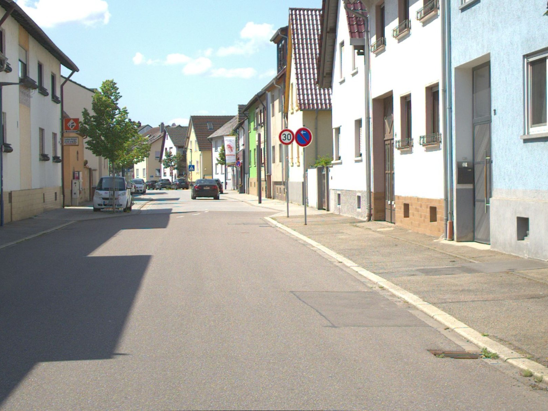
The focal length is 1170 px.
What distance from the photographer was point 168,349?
1045 centimetres

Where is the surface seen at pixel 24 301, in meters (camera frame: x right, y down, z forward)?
(-3.11, 1.19, 14.58)

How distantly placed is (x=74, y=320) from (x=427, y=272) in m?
7.05

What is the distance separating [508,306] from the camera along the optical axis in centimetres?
1339

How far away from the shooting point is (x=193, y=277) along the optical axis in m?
17.5

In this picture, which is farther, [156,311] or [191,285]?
[191,285]

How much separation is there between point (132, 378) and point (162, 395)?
862 millimetres

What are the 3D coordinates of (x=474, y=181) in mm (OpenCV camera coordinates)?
(4084, -487, 23978)

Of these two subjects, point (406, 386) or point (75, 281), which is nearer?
point (406, 386)

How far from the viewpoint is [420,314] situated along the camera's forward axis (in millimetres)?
13224

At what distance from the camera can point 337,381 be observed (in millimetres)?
8829

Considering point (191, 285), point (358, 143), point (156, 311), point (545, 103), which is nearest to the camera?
point (156, 311)

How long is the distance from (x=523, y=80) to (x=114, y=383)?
42.4 ft

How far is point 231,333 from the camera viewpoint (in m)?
11.5

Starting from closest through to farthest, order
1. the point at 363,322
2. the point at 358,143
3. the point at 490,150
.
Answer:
the point at 363,322 < the point at 490,150 < the point at 358,143

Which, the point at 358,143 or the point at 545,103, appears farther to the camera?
the point at 358,143

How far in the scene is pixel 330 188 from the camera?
5075 cm

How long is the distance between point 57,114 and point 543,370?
4340cm

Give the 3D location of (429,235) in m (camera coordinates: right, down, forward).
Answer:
(3.54, 0.68, 26.74)

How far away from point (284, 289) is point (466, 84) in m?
9.63

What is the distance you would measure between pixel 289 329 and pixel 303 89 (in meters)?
51.9

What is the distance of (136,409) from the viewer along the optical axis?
304 inches

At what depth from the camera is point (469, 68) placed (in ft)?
78.8
